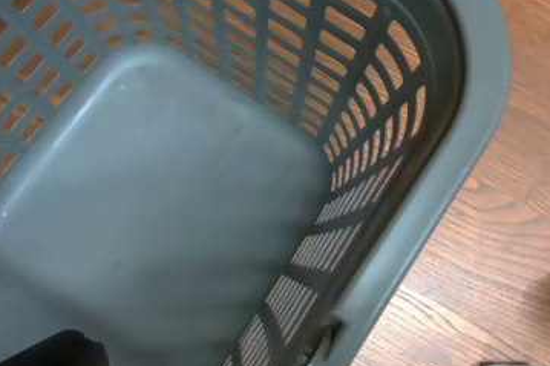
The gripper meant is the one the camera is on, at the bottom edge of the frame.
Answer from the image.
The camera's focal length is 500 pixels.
> Need depth of the grey basket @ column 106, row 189 from the camera.
Estimated at 16.4 inches.
> Left or right of the claw is the grey basket?
I'm going with left.
